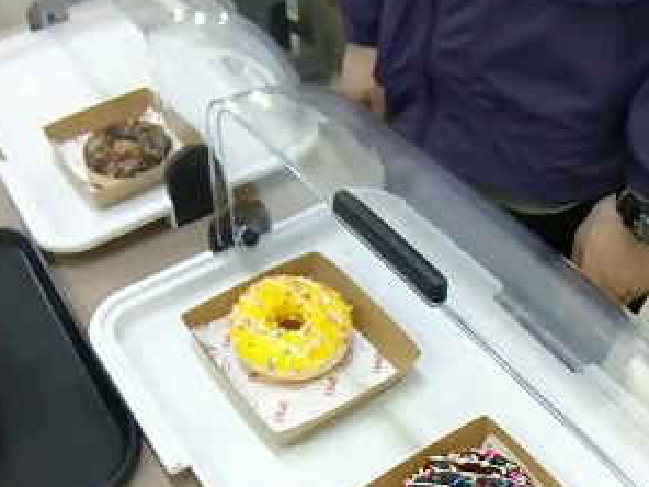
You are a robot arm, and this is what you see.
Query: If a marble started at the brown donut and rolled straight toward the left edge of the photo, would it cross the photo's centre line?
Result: No.
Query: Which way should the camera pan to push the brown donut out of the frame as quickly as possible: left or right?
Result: Right.
